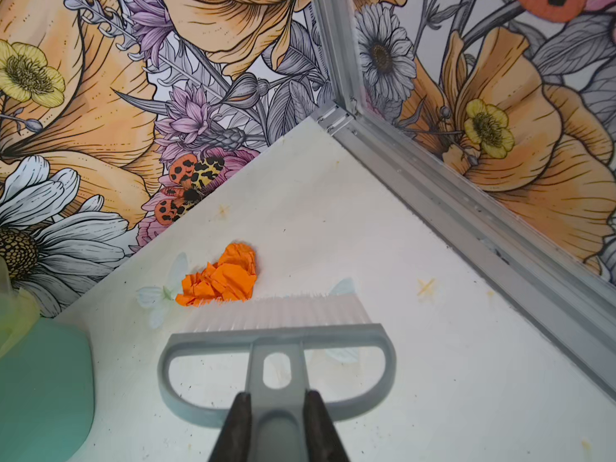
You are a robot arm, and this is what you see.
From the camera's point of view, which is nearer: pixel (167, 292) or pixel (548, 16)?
pixel (548, 16)
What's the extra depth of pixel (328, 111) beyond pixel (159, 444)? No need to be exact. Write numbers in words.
eight inches
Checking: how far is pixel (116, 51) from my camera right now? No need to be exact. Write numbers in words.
twelve inches
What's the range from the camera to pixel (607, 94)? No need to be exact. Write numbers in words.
nine inches
